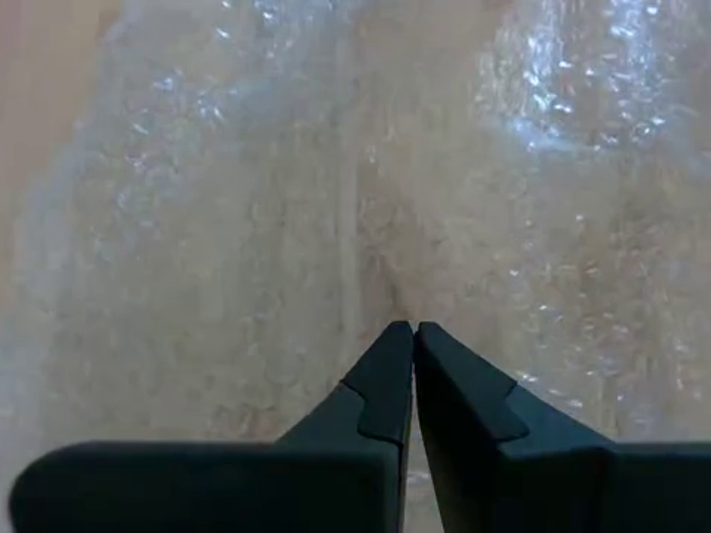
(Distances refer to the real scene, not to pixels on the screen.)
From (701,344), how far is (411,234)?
0.10 meters

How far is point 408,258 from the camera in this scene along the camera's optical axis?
14.9 centimetres

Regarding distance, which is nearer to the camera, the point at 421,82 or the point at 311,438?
the point at 311,438

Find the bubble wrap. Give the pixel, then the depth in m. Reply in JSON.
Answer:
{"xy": [277, 209], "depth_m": 0.151}

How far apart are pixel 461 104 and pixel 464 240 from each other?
0.05 metres

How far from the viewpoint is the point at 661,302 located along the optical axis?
148 millimetres

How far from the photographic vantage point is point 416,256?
15.0 cm

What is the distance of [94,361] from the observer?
132mm

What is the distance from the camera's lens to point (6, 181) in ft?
0.46

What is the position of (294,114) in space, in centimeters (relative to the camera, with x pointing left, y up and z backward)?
(2.0, 4.9, -15.5)

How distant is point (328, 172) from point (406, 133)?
0.03 metres

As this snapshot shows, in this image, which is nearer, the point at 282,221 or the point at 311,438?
the point at 311,438

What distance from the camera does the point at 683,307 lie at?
148mm

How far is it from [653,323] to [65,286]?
6.86 inches

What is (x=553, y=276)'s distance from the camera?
5.87 inches

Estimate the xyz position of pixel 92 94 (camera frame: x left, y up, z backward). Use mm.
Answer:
(78, 51, -147)

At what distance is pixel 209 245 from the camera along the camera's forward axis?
0.14 m
